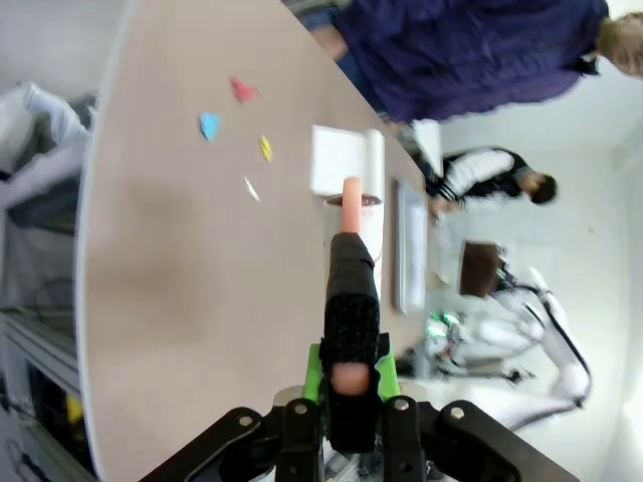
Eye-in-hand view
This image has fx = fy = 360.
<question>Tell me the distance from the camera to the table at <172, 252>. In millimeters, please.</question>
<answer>Roughly 304 millimeters.</answer>
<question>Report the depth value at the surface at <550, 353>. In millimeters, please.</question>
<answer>Roughly 1026 millimeters.</answer>
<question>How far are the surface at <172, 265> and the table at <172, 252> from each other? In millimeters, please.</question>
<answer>Roughly 12 millimeters.</answer>
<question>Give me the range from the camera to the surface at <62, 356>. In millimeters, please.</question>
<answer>Roughly 417 millimeters.</answer>
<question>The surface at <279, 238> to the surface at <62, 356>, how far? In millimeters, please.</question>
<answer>Roughly 367 millimeters.</answer>
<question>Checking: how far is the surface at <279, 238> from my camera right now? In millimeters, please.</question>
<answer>Roughly 461 millimeters.</answer>
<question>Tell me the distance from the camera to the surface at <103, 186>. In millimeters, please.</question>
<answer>Roughly 241 millimeters.</answer>
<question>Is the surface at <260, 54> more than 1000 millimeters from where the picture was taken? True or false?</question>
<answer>False.</answer>
